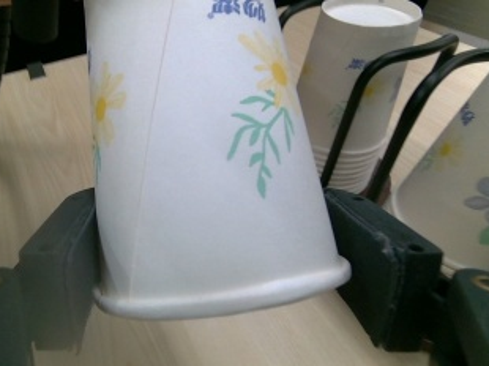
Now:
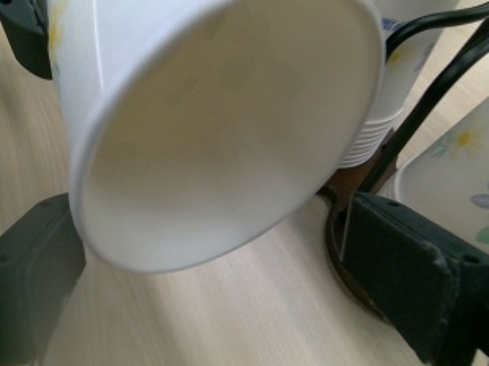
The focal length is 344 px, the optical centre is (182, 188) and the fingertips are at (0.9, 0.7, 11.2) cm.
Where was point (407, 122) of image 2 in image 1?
[390, 146]
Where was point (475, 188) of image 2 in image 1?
[466, 192]
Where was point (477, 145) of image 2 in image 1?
[457, 153]
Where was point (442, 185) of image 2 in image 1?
[435, 195]
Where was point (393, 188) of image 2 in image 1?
[392, 208]
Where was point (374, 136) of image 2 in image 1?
[364, 165]
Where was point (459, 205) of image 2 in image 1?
[455, 211]
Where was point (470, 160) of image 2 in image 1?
[455, 167]
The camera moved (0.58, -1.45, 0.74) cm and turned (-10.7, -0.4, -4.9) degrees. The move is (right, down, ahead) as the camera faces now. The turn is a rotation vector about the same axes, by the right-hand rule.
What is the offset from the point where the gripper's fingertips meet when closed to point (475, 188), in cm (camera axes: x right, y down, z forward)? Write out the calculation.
In image 1: (466, 192)
Lens distortion: small
Without the rotation = (466, 192) rotated by (10.7, 0.4, 4.9) degrees = (474, 152)
Parallax in y = 152 - 188 = -36 px
Pixels from centre = 152 - 188 = -36 px
Depth = (focal length * move down - pixels from centre * move ahead) / parallax = (344 * (-1.45) - (-36) * 0.74) / (-36) = (-498.8 - (-26.64)) / (-36) = -472.16 / (-36) = 13.1 cm
Right of the camera = (x - centre x) * depth / focal length = (475 - 182) * 13.1 / 344 = 11.2 cm
Down from the camera = (y - centre y) * depth / focal length = (188 - 188) * 13.1 / 344 = 0.0 cm
From the fingertips = (right, down, depth) - fingertips = (11.2, 0.0, 13.1) - (0.9, 0.7, 11.2) = (10.3, -0.7, 1.9) cm
Would the fingertips close on that exact spot? no
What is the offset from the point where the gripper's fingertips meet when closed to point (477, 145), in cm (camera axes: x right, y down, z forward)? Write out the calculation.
In image 1: (457, 153)
Lens distortion: small
Without the rotation = (457, 153) rotated by (10.7, 0.4, 4.9) degrees = (474, 111)
Parallax in y = 111 - 145 = -34 px
Pixels from centre = 111 - 188 = -77 px
Depth = (focal length * move down - pixels from centre * move ahead) / parallax = (344 * (-1.45) - (-77) * 0.74) / (-34) = (-498.8 - (-56.98)) / (-34) = -441.82 / (-34) = 13.0 cm
Right of the camera ~ 11.3 cm
Down from the camera ~ -1.6 cm
From the fingertips = (right, down, depth) - fingertips = (11.3, -1.6, 13.0) - (0.9, 0.7, 11.2) = (10.4, -2.3, 1.8) cm
Would the fingertips close on that exact spot? no
